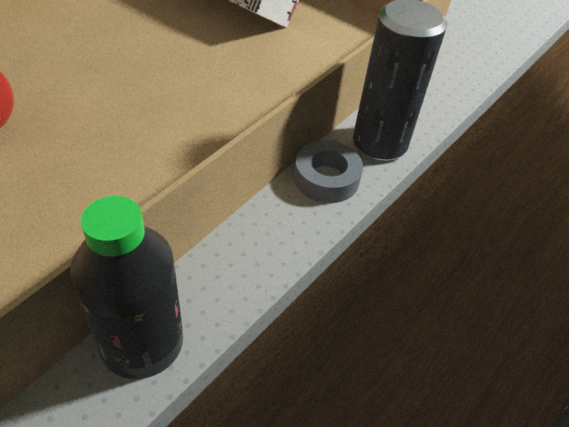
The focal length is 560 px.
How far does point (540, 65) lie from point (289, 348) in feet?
4.883

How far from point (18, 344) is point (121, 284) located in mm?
86

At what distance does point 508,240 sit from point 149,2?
113.9cm

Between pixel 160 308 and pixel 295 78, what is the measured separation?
1.124 feet

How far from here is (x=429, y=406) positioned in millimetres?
1151

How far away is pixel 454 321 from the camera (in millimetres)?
1289

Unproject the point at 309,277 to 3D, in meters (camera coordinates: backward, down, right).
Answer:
(-0.442, 0.050, 0.020)

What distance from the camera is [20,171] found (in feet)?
1.544

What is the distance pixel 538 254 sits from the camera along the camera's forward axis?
1440 millimetres

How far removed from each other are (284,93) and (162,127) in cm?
12.9

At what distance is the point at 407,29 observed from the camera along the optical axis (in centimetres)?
41.6

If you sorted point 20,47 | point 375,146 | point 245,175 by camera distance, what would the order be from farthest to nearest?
point 20,47
point 375,146
point 245,175

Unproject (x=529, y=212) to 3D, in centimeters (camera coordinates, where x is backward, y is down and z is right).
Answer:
(-153.7, -0.3, 67.4)

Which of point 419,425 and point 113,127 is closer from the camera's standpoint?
point 113,127

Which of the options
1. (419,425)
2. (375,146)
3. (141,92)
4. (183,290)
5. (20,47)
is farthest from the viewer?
(419,425)

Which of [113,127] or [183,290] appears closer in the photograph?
[183,290]

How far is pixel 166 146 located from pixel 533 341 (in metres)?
1.076

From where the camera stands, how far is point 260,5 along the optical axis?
0.586 m

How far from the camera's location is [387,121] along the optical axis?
1.565 ft

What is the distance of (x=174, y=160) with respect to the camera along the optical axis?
492 millimetres

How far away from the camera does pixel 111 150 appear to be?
1.624ft

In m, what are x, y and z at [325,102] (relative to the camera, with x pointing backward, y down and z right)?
(-0.494, -0.098, 0.036)

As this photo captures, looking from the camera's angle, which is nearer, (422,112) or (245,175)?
(245,175)
